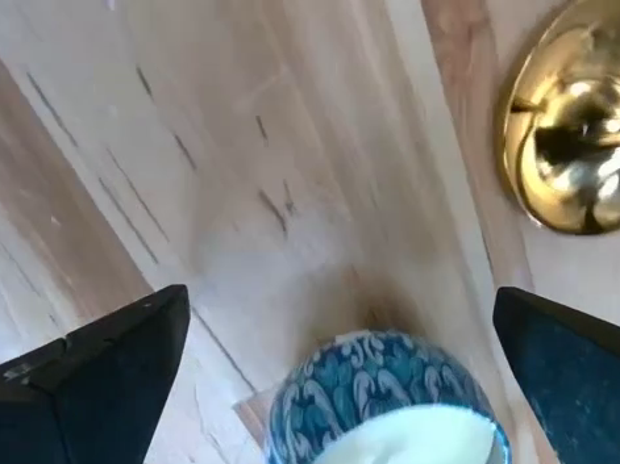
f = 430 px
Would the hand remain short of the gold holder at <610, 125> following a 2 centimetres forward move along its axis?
no

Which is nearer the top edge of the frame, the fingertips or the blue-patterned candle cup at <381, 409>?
the fingertips

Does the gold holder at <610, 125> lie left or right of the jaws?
right

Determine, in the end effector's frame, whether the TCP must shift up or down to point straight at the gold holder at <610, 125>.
up

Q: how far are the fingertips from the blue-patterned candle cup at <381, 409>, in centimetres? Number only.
2.5

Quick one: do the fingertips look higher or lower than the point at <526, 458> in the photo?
higher

